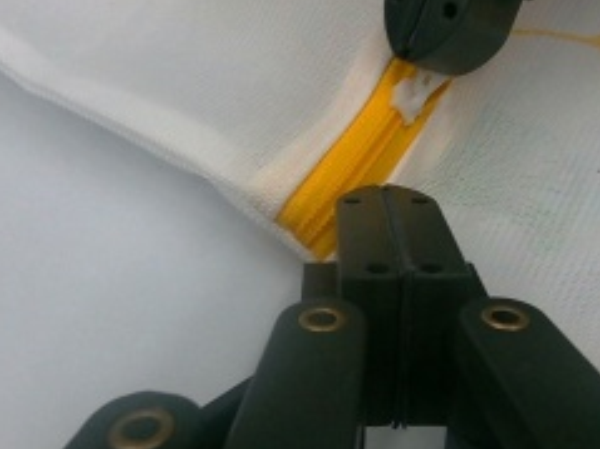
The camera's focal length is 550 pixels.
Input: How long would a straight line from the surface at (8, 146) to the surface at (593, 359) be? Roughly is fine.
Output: 15 centimeters
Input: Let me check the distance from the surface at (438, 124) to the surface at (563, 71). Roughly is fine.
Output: 3 centimeters
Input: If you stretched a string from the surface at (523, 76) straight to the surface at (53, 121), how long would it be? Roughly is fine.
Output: 12 centimeters
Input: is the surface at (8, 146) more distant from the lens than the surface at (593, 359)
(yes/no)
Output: Yes
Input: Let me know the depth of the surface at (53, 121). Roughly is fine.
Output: 15 centimeters
